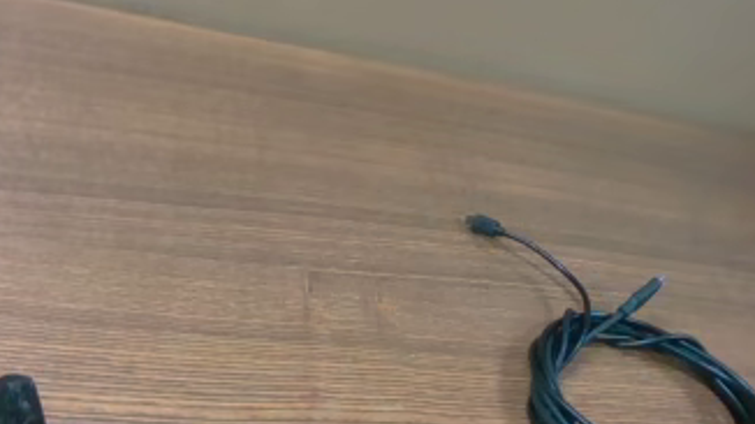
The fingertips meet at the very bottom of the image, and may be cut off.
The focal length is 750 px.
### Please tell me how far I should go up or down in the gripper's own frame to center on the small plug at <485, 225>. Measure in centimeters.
16.8 down

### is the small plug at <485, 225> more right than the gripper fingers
yes

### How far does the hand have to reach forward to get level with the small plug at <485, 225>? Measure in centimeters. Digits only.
32.2

